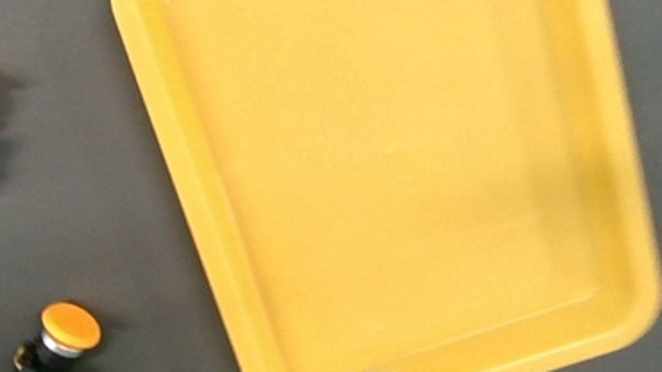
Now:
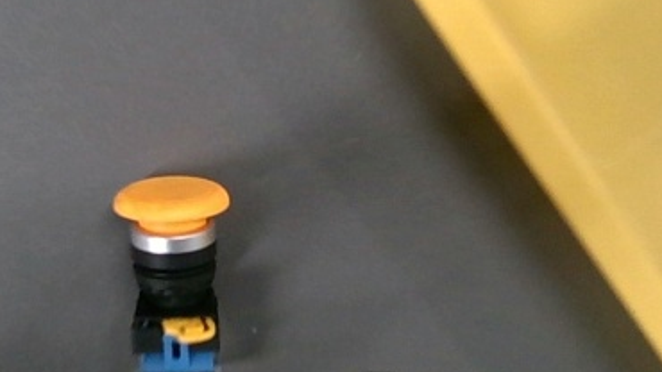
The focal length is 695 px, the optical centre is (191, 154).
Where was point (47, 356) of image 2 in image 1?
out of view
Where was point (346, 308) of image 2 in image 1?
[51, 182]
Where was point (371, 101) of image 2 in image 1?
[96, 67]
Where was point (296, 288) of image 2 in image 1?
[25, 161]
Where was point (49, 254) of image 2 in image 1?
out of view
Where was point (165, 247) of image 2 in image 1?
out of view
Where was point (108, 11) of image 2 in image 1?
out of view
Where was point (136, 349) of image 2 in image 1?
out of view
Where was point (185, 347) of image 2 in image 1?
out of view
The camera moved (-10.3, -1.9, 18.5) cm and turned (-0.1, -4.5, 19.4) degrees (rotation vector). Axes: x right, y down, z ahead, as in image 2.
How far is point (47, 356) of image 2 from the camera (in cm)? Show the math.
In image 1: out of view, so can't triangulate
Depth ≈ 26.6 cm
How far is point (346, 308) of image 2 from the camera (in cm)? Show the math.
In image 1: (51, 182)
Lens distortion: small
With the camera's turn undone = (51, 182) rotated by (0.1, 4.5, -19.4) degrees = (123, 216)
Shift in x = 123 − 346 = -223 px
Pixels from centre = 123 − 191 = -68 px
Depth = (focal length × move right − pixels from centre × move ahead) ÷ shift = (695 × (-10.3) − (-68) × 18.5) ÷ (-223) = (-7158.5 − (-1258)) ÷ (-223) = -5900.5 ÷ (-223) = 26.5 cm
